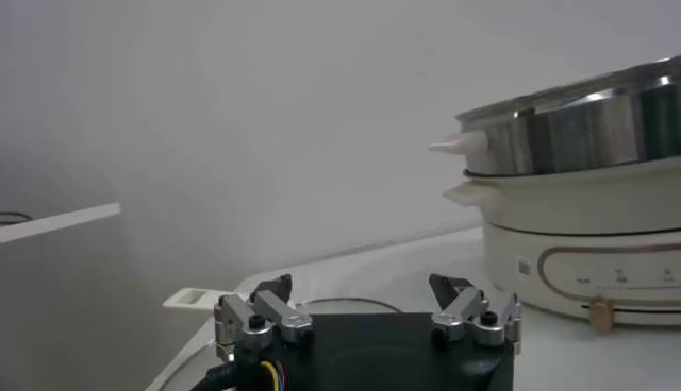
Which of the spot at pixel (39, 74) and the spot at pixel (604, 301) is at the greater distance from the camera? Tell me briefly.
Answer:
The spot at pixel (39, 74), by depth.
Is distance camera to the spot at pixel (137, 181) smaller than 70 inches? Reply YES or NO.
Answer:
YES
Which sits closer to the camera, the spot at pixel (614, 28) or the spot at pixel (491, 227), in this frame? Answer in a sentence.
Answer:
It's the spot at pixel (491, 227).
What is the distance between the camera and the spot at pixel (318, 222)? Tell me briefly.
Answer:
29.5 inches, roughly.
Give me the range from the camera to the spot at pixel (165, 313). Tell me briefly.
Answer:
31.5 inches, roughly.
